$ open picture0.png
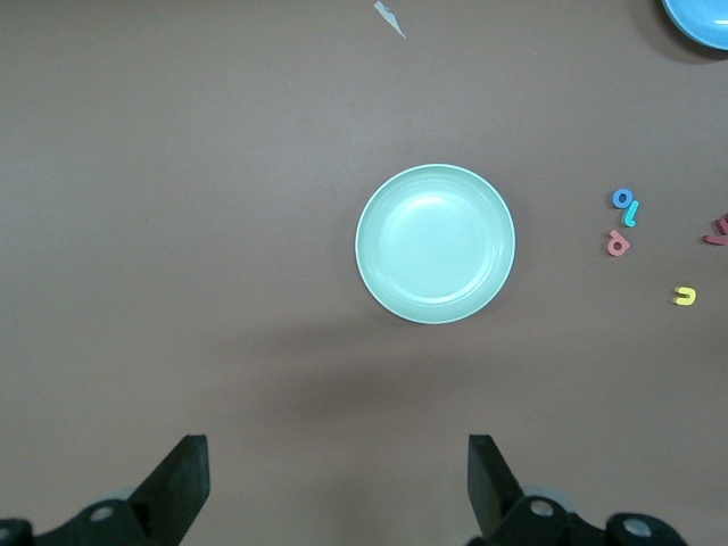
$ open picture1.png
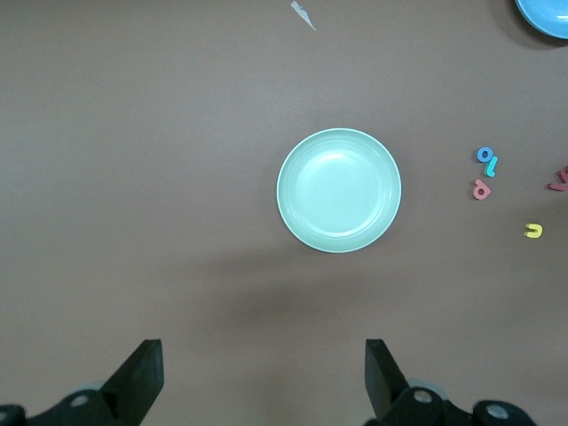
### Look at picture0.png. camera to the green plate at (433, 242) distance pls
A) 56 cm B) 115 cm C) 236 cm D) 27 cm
A

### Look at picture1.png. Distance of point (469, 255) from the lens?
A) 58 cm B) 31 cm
A

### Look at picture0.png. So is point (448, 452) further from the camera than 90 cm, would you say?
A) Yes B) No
B

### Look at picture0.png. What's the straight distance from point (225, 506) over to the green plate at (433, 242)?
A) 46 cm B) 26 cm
A

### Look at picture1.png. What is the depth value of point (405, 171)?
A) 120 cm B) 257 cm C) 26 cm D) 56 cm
D

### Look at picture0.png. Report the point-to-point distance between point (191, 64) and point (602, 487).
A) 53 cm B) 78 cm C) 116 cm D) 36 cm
B

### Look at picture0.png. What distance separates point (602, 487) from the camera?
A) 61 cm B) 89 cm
A

